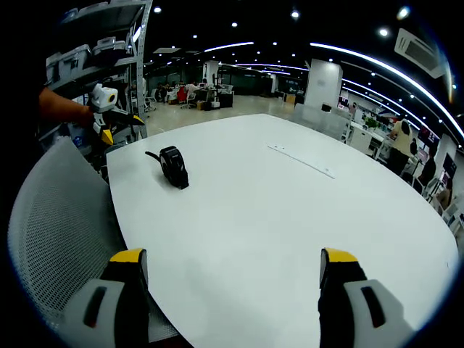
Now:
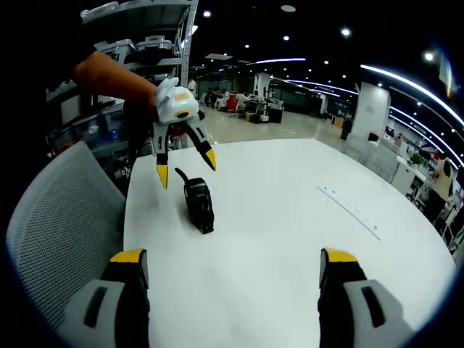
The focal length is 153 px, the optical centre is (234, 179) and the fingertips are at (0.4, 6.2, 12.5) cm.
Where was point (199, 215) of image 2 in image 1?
[175, 174]
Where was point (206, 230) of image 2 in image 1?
[183, 186]
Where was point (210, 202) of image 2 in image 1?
[183, 162]
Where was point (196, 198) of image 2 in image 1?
[172, 158]
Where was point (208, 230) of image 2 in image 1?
[185, 185]
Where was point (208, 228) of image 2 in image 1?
[185, 183]
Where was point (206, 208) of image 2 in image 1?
[180, 166]
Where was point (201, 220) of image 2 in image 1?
[177, 178]
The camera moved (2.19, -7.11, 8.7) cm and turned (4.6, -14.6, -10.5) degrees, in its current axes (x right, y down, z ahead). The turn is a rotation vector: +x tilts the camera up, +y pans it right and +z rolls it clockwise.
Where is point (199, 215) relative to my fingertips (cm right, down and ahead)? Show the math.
Match in image 1: (175, 174)
Lens distortion: too large to triangulate
Estimated depth: about 28.8 cm
Right of the camera: about -6.7 cm
Down from the camera: about 7.0 cm
From the fingertips = (right, down, depth) - fingertips = (-6.7, 7.0, 28.8) - (0.4, 6.2, 12.5) = (-7.1, 0.8, 16.3) cm
Would the fingertips close on that exact spot? no
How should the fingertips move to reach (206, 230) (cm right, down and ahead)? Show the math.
Match in image 1: (183, 186)
Lens distortion: too large to triangulate
Estimated depth: about 29.0 cm
Right of the camera: about -5.4 cm
Down from the camera: about 10.2 cm
From the fingertips = (right, down, depth) - fingertips = (-5.4, 10.2, 29.0) - (0.4, 6.2, 12.5) = (-5.8, 4.0, 16.5) cm
Would the fingertips close on that exact spot? no
